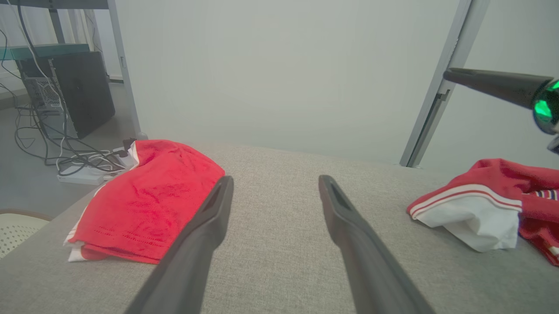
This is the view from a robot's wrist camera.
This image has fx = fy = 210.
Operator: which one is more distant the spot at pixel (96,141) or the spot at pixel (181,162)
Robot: the spot at pixel (96,141)
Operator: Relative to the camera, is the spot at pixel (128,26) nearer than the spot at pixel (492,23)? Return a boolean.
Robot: false
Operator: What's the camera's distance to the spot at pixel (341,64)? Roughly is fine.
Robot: 624 mm
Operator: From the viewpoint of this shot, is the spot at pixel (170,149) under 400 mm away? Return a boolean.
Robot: true
